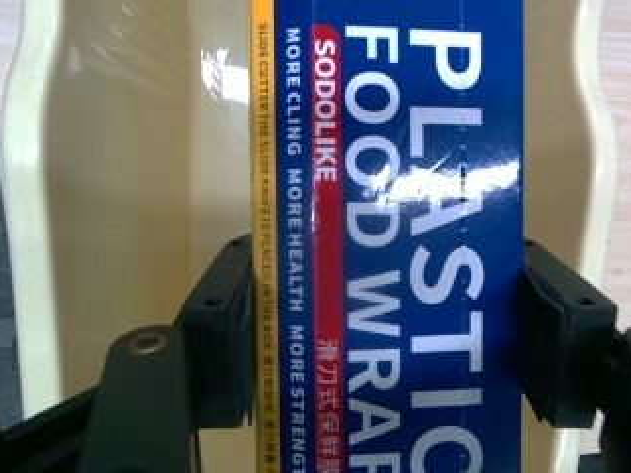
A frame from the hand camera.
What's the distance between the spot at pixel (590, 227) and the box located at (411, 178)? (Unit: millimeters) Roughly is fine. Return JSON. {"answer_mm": 79}
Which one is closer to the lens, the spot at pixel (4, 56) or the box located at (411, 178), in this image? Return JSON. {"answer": "box located at (411, 178)"}
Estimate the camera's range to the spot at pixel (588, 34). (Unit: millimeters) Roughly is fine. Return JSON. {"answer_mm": 131}
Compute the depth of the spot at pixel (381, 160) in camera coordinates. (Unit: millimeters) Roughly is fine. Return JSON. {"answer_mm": 82}
